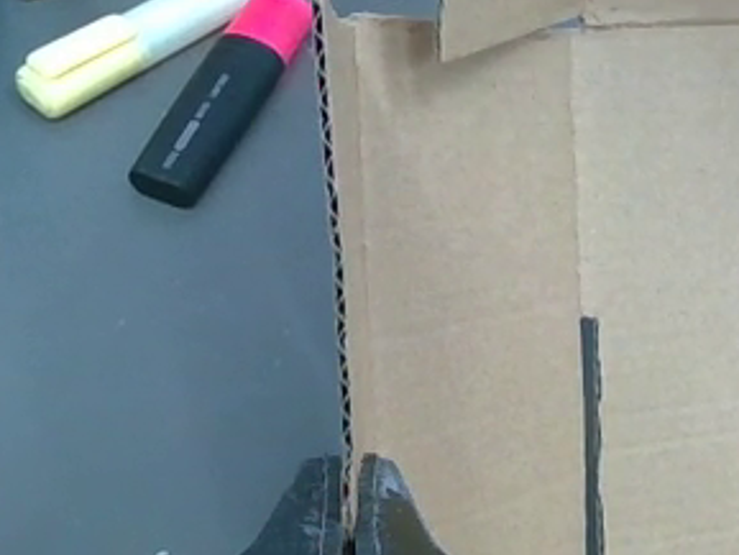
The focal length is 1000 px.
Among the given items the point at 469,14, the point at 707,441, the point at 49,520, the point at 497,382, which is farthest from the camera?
the point at 49,520

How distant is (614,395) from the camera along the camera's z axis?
0.703ft

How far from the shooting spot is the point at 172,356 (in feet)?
0.981

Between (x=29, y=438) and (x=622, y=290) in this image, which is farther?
(x=29, y=438)

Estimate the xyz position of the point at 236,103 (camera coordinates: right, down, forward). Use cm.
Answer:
(-4.6, -6.0, 35.3)

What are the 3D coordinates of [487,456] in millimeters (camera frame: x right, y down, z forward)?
(23, 36, 197)

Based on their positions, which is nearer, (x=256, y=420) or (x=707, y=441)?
(x=707, y=441)

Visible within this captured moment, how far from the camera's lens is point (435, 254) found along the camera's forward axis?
0.610 ft

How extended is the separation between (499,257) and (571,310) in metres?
0.024

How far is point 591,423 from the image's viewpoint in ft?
0.700

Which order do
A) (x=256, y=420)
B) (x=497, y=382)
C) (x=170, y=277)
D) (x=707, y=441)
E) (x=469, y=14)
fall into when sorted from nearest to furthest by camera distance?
1. (x=469, y=14)
2. (x=497, y=382)
3. (x=707, y=441)
4. (x=256, y=420)
5. (x=170, y=277)

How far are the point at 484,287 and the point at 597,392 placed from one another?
0.130 ft

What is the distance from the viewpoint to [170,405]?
0.288m

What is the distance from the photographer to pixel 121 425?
0.925 feet

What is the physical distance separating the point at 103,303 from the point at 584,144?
0.542 feet

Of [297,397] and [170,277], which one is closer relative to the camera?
[297,397]

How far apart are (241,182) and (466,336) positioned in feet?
0.569

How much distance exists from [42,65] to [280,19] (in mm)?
88

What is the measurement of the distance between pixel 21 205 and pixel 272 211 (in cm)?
8.3

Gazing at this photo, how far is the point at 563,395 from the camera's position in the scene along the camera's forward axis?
0.209m

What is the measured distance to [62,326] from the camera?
30.1cm

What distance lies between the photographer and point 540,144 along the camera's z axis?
0.202 metres

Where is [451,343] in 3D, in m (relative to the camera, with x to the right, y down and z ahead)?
(0.015, 0.013, 0.189)
